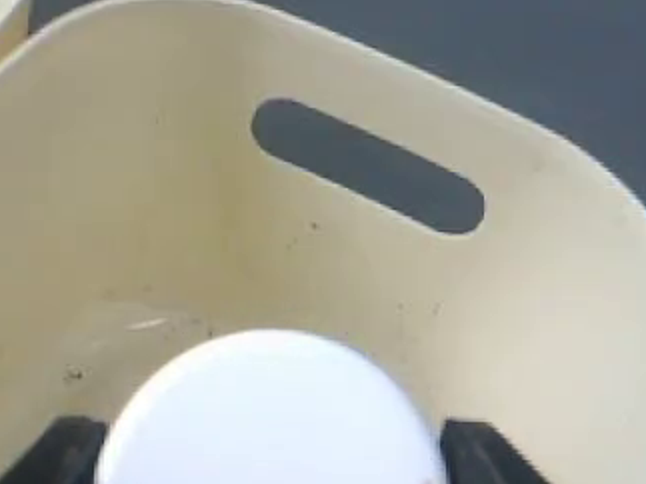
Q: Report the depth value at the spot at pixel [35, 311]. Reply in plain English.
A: It's about 30.9cm away.
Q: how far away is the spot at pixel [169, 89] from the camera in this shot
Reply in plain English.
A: Estimated at 28.3cm.
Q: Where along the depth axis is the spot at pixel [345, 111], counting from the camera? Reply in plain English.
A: Depth: 27.9cm.
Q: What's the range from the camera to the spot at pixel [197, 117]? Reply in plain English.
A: 29.3cm, roughly.
